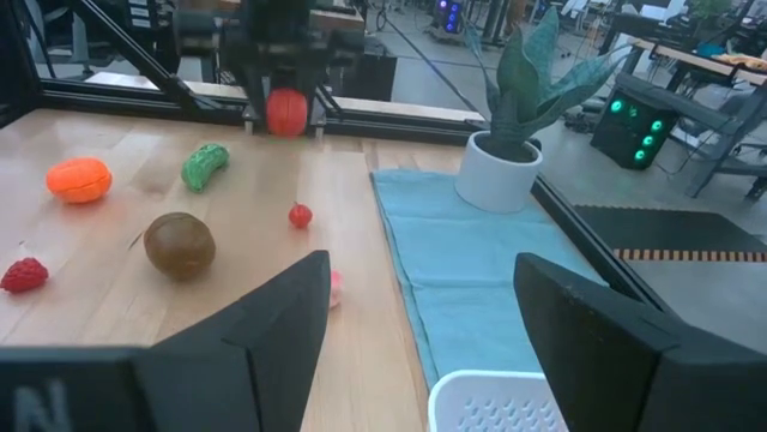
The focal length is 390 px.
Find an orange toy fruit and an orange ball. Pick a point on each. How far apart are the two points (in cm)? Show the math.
Orange toy fruit: pixel (78, 179), depth ~ 37.8 cm
Orange ball: pixel (285, 102), depth ~ 36.6 cm
Gap across the image ~ 21.9 cm
Depth gap = 37.8 - 36.6 = 1.2 cm
Distance = sqrt(gap across the image**2 + depth gap**2) = sqrt(21.9**2 + 1.2**2) = 21.9 cm
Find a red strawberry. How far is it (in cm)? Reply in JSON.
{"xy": [25, 276], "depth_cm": 29.4}
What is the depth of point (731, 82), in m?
2.558
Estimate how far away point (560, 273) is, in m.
0.089
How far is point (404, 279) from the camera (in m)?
0.377
